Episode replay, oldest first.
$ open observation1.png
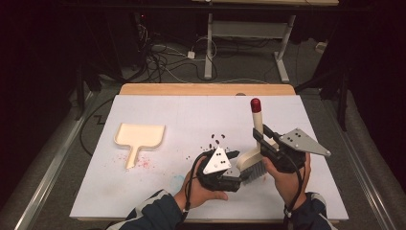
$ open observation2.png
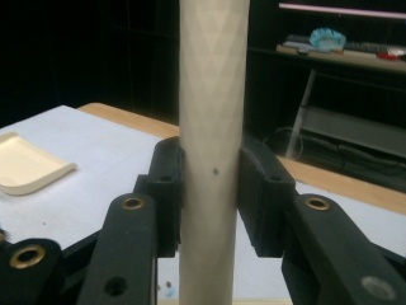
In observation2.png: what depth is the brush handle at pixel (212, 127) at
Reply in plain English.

Measured from the camera, the brush handle at pixel (212, 127) is 91 millimetres away.

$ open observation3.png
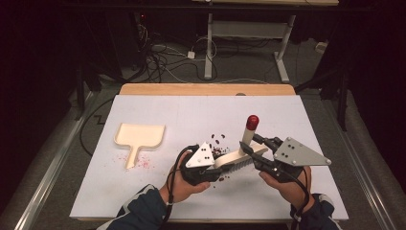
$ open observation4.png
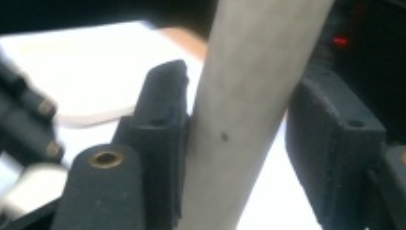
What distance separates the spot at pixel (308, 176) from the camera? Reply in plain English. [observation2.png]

The camera is separated from the spot at pixel (308, 176) by 490 millimetres.

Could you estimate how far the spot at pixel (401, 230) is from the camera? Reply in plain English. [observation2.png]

The depth of the spot at pixel (401, 230) is 374 millimetres.

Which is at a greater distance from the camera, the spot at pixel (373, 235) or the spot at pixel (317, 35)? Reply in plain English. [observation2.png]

Looking at the spot at pixel (373, 235) and the spot at pixel (317, 35), the one further back is the spot at pixel (317, 35).

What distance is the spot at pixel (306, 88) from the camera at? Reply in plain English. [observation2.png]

The picture puts the spot at pixel (306, 88) at a depth of 1587 millimetres.

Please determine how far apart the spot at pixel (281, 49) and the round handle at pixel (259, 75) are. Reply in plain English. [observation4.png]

Straight-line distance, the spot at pixel (281, 49) to the round handle at pixel (259, 75): 7 millimetres.

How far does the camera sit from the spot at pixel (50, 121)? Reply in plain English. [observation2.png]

The distance from the camera to the spot at pixel (50, 121) is 560 millimetres.

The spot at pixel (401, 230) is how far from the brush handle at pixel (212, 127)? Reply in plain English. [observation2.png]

Going straight from the brush handle at pixel (212, 127) to the spot at pixel (401, 230) covers 397 millimetres.

